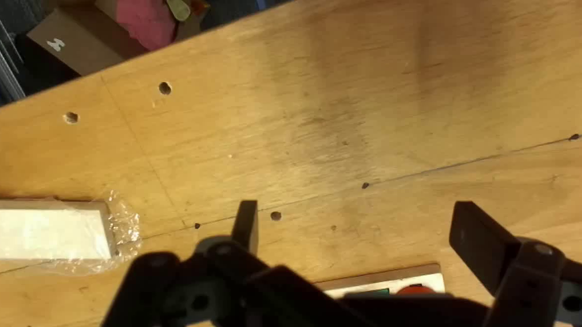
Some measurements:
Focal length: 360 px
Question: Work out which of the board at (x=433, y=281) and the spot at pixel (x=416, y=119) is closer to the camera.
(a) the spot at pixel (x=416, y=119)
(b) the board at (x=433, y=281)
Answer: a

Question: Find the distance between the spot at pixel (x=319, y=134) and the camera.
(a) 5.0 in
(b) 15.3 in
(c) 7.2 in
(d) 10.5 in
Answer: d

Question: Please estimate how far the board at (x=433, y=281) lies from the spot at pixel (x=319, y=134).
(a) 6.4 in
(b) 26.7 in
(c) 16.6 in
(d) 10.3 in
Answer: a

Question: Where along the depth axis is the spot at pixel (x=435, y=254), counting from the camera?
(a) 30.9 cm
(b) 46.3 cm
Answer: a

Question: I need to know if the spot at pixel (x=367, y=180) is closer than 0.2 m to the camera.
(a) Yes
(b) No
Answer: b

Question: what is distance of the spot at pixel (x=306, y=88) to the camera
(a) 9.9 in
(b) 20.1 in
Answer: a

